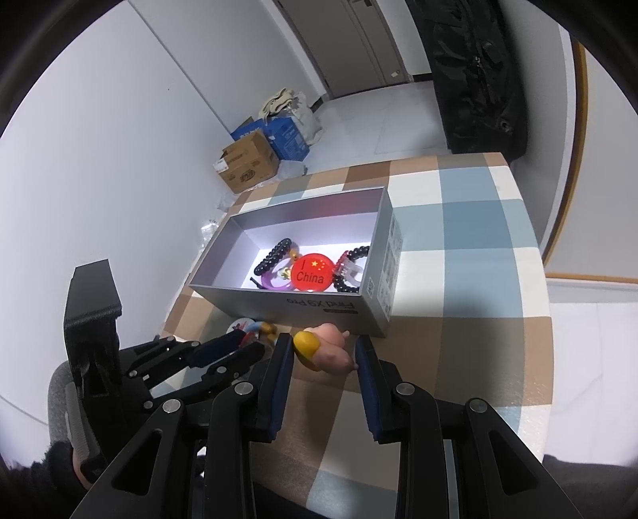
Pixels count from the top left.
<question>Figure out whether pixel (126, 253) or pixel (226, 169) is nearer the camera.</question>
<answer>Pixel (126, 253).</answer>
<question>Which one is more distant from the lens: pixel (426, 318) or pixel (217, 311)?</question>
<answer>Pixel (217, 311).</answer>
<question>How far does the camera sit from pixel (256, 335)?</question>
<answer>223 mm.</answer>
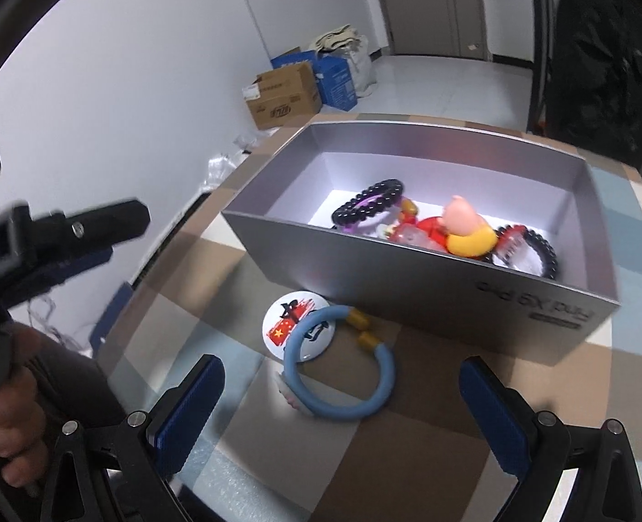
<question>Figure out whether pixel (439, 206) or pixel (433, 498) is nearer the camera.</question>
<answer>Pixel (433, 498).</answer>
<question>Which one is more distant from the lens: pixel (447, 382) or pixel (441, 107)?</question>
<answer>Pixel (441, 107).</answer>
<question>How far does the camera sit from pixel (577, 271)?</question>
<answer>93 mm.</answer>
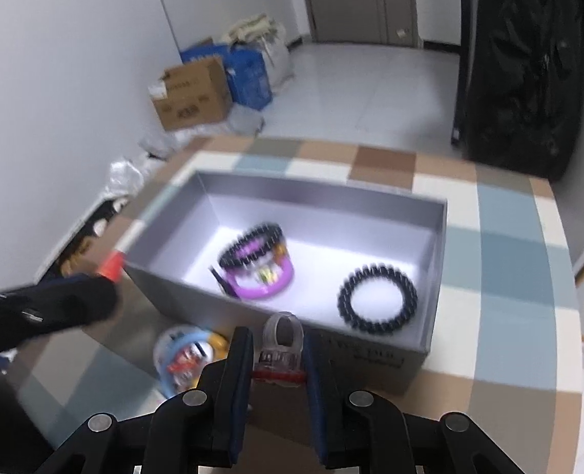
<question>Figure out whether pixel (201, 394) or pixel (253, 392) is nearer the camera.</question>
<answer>Pixel (201, 394).</answer>
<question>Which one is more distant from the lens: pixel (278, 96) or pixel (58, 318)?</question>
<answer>Pixel (278, 96).</answer>
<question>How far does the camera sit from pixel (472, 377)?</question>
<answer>151 mm.</answer>
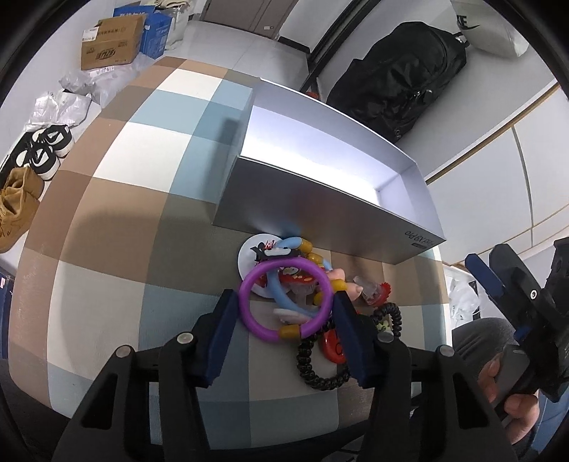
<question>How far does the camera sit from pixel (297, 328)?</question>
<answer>114 mm.</answer>
